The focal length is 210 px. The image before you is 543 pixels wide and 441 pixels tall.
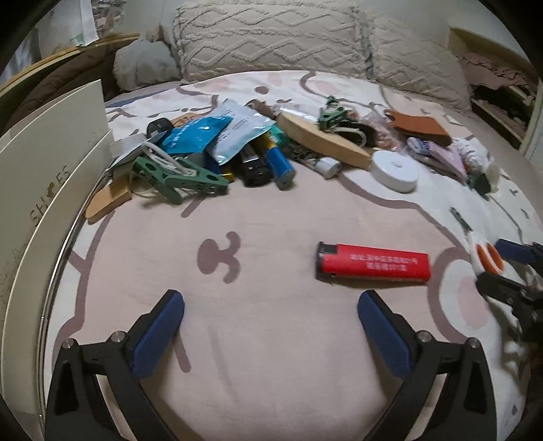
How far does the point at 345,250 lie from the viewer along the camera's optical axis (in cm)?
11.3

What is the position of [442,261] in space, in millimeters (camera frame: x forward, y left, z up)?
(113, -127, -21)

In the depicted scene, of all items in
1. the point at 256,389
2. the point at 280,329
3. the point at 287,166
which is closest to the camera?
the point at 256,389

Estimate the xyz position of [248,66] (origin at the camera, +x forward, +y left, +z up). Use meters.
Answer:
(0.510, 0.065, 0.534)

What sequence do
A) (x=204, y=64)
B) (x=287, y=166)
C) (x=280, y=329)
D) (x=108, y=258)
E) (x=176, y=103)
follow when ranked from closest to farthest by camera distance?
(x=280, y=329) → (x=108, y=258) → (x=287, y=166) → (x=176, y=103) → (x=204, y=64)

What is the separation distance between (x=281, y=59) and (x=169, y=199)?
0.66 m

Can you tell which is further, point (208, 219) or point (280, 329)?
point (208, 219)

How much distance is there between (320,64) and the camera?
0.52 metres

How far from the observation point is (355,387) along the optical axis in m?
0.07

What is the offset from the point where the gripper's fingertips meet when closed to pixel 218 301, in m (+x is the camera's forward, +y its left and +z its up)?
(-0.026, 0.026, -0.002)

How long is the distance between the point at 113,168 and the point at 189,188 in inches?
4.11

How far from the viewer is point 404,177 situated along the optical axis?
15.5 centimetres

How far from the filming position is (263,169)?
0.17m

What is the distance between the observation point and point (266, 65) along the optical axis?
51.8 centimetres

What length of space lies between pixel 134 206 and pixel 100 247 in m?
0.05

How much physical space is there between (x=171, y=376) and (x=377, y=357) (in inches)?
4.03

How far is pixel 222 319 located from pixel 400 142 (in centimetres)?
25.8

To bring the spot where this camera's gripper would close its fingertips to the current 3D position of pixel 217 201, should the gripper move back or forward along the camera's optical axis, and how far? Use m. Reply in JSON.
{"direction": "forward", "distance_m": 0.027}

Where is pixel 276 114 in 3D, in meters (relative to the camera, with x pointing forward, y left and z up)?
(0.203, -0.008, 0.131)

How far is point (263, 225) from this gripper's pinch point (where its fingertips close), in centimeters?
4.1

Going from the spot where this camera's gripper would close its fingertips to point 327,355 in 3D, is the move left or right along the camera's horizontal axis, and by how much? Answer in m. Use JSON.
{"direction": "right", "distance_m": 0.028}

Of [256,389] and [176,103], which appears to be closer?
[256,389]

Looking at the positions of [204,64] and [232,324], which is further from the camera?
[204,64]

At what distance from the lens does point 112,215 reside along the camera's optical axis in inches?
5.77

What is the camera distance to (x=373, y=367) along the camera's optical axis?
7.8 cm

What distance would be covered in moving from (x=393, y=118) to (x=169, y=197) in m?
0.28

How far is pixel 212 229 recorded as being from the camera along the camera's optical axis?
13.7cm
